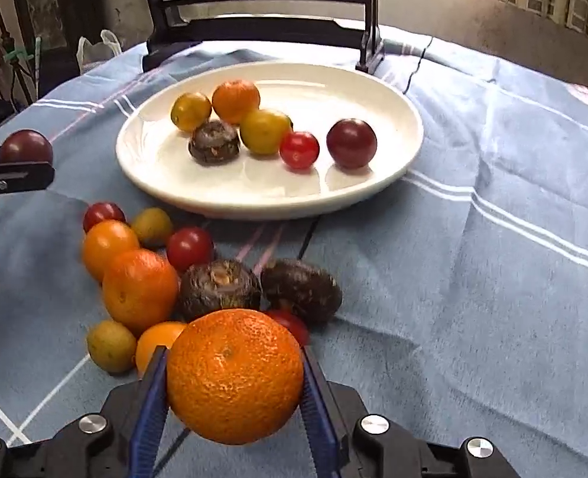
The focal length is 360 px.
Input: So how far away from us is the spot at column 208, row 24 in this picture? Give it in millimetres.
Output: ~498 mm
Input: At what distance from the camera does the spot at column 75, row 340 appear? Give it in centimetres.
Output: ~17.4 cm
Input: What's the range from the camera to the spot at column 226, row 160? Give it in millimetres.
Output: ~286 mm
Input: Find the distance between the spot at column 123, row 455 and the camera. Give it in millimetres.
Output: ~61 mm
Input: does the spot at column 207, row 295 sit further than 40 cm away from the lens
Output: No
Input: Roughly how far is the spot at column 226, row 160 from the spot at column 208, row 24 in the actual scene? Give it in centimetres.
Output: ~35.9 cm
